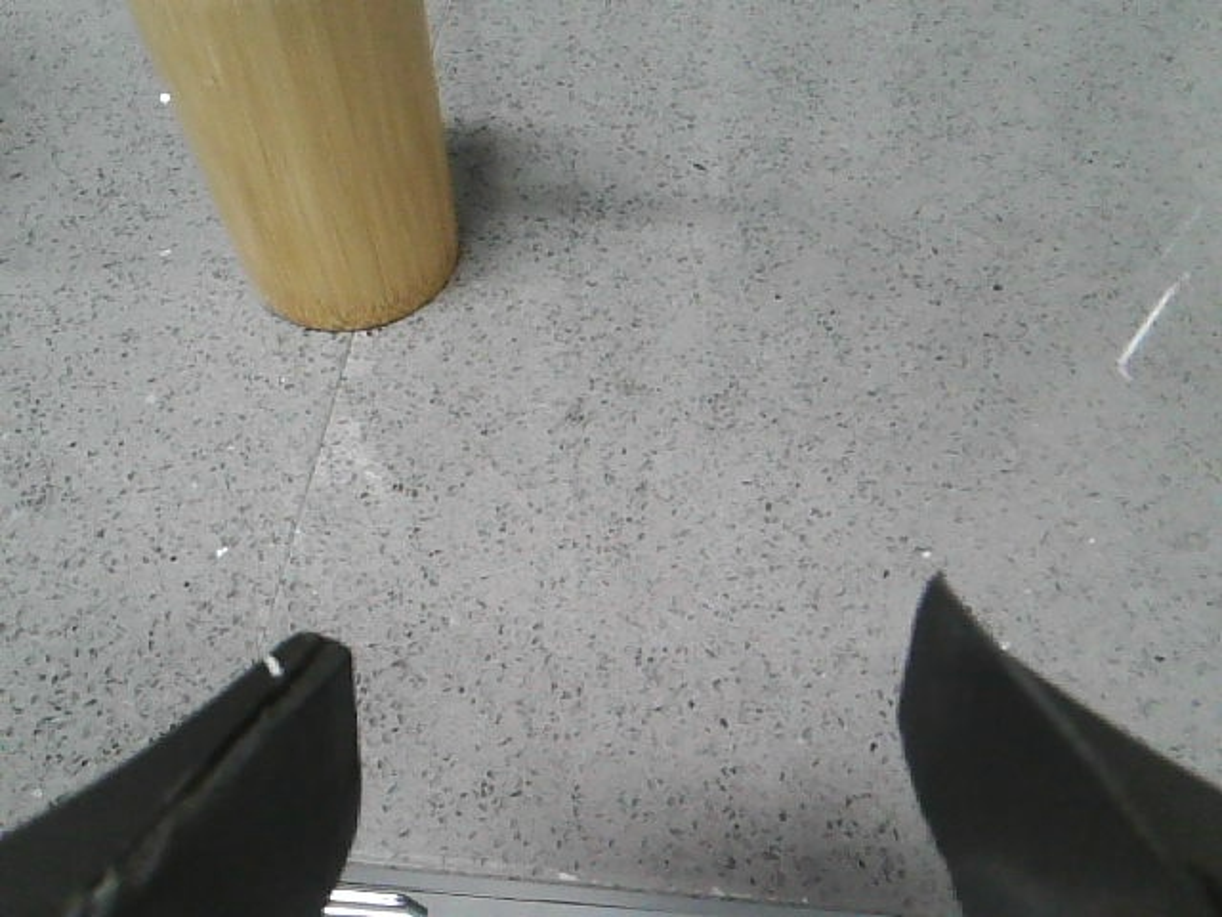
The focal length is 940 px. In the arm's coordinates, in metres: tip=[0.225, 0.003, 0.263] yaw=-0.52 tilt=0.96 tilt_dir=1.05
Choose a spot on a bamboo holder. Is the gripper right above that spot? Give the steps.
Bamboo holder: pixel (308, 106)
Going straight down, the gripper lands at: (634, 898)
Gap right in the image ≈ -0.084 m
Gap up in the image ≈ 0.186 m
Image right, in the arm's axes = (cos(yaw), sin(yaw)) = (cos(-0.52), sin(-0.52)) = (0.868, -0.497)
Image up, in the arm's axes = (-sin(yaw), cos(yaw)) = (0.497, 0.868)
Move = gap right * image right + gap up * image up = -0.084 * (0.868, -0.497) + 0.186 * (0.497, 0.868) = (0.020, 0.203) m
Goal = tip + move = (0.225, 0.003) + (0.020, 0.203) = (0.245, 0.206) m
Length of the move = sqrt(0.020^2 + 0.203^2) = 0.204 m
Lined up (within 0.02 m)? 0.204 >= 0.02, so no
